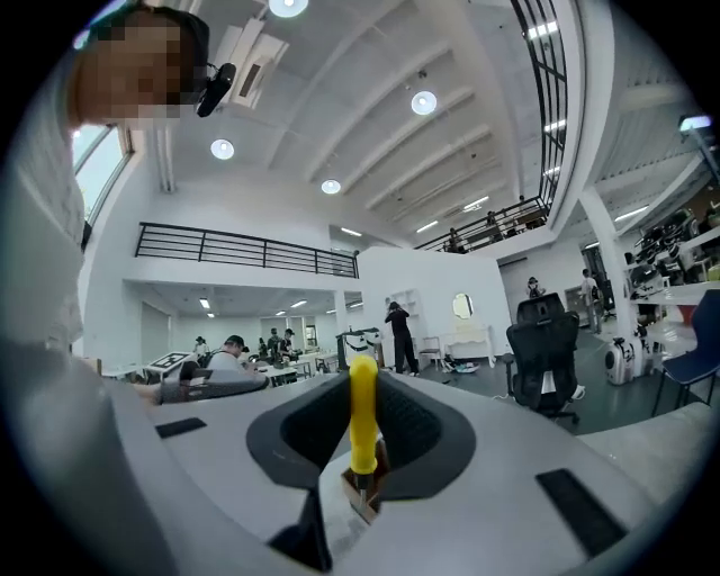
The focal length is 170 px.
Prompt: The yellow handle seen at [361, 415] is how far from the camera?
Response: approx. 9.9 cm

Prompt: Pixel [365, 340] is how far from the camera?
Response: approx. 449.9 cm

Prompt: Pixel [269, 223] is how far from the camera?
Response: approx. 433.9 cm

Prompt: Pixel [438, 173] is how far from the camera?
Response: approx. 516.7 cm

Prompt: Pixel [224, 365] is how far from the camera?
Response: approx. 130.5 cm

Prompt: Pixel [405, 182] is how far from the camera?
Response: approx. 553.2 cm

